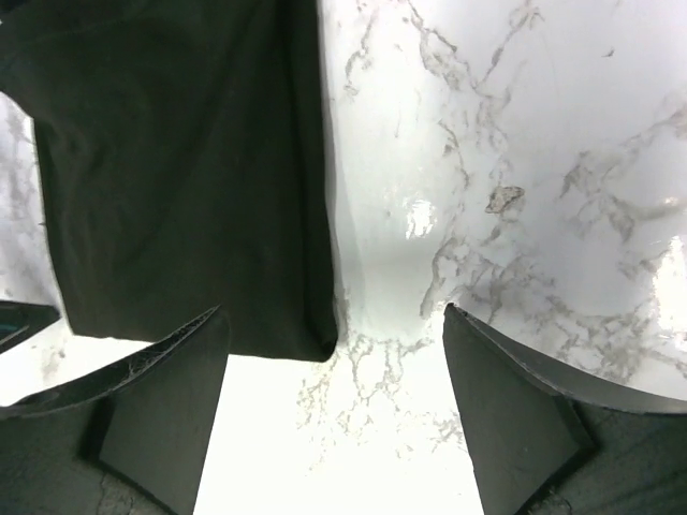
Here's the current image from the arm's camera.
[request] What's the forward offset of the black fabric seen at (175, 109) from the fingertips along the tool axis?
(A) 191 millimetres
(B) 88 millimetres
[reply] (B) 88 millimetres
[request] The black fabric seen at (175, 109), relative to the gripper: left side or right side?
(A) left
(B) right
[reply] (A) left
